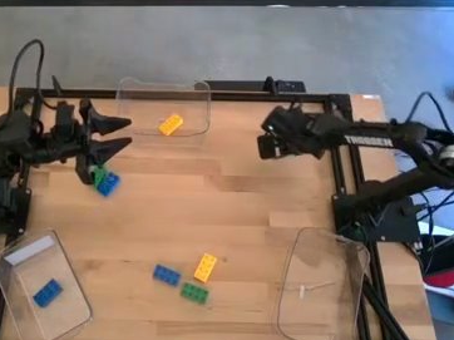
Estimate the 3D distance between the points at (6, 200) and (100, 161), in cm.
32.7
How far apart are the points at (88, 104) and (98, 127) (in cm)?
4.7
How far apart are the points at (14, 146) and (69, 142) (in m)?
0.093
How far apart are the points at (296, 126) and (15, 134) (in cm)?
58.4
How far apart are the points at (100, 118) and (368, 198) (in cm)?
61.5
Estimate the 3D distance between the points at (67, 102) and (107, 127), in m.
0.092
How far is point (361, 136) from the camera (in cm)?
76.6
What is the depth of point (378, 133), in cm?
74.6
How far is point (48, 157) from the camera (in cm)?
74.8
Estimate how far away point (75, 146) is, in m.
0.735
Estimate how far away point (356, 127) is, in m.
0.788
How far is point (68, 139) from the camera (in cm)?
71.8
